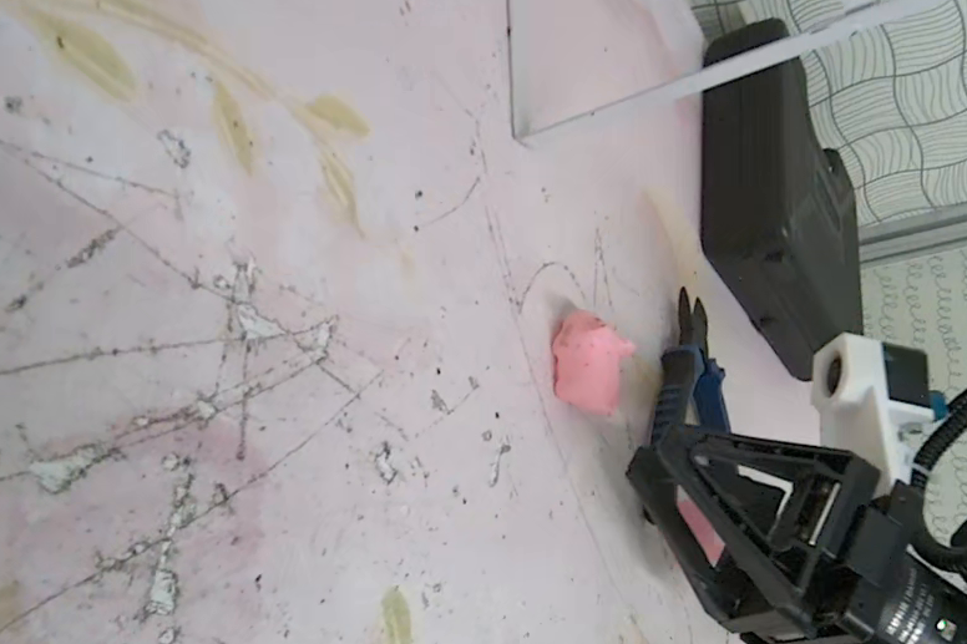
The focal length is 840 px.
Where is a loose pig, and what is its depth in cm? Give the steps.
Location: (591, 359)
Endpoints: (573, 407), (600, 319)
Size in pixels = sqrt((600 - 573)^2 + (407 - 319)^2) = 92 px
True size ≈ 4.0 cm
Distance = focal length * true size / size in pixels = 840 * 4.0 / 92 = 36.5 cm
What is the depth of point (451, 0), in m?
0.361
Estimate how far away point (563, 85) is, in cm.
44.4
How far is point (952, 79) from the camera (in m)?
0.745
